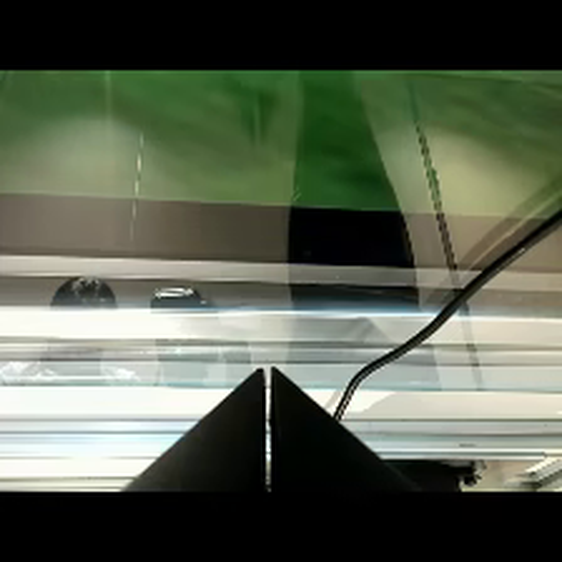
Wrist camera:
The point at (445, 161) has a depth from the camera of 40 centimetres.
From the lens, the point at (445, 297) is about 41 centimetres away.
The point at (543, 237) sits 42 centimetres from the camera.
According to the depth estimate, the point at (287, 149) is 38 centimetres from the camera.
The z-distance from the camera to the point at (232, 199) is 38 centimetres.
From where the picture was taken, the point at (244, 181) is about 38 centimetres away.
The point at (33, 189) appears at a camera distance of 37 centimetres.
